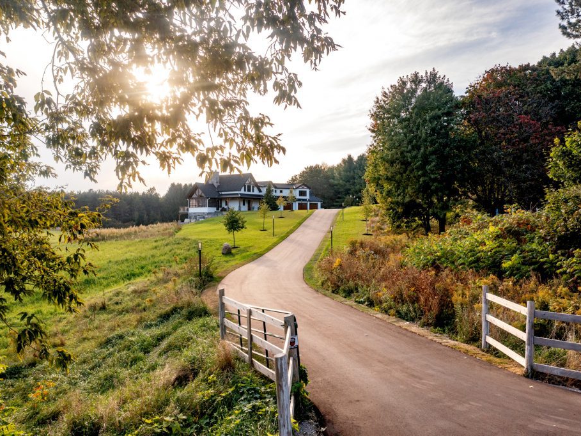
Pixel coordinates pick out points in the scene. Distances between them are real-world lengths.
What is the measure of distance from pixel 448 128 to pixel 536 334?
18.2m

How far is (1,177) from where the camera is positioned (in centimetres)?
540

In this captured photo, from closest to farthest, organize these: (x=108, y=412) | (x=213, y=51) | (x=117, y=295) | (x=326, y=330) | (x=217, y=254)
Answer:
1. (x=213, y=51)
2. (x=108, y=412)
3. (x=326, y=330)
4. (x=117, y=295)
5. (x=217, y=254)

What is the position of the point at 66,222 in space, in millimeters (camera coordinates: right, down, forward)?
(-3294, 71, 5273)

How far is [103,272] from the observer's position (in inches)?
1056

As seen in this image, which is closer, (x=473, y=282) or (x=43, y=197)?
(x=43, y=197)

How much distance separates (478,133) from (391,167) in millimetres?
7190

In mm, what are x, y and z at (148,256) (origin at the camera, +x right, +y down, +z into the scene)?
(-12551, 3376, 31527)

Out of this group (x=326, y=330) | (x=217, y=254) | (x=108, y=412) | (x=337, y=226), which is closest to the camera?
(x=108, y=412)

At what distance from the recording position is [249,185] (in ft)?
252

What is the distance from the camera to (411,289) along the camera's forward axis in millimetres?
12535

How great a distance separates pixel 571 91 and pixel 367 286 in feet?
89.9

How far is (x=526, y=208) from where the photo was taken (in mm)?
24780

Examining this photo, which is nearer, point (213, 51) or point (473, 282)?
point (213, 51)

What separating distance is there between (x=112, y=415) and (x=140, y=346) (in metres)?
5.62

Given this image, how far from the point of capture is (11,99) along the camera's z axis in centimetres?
424

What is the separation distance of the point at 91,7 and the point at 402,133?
22069mm

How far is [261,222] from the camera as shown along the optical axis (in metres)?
54.8

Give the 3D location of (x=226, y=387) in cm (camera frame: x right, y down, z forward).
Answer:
(-131, 349, 726)

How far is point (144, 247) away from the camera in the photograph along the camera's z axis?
3632 centimetres

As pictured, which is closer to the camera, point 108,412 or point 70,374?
point 108,412

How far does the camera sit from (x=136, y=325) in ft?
49.1

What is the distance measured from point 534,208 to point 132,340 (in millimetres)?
26568
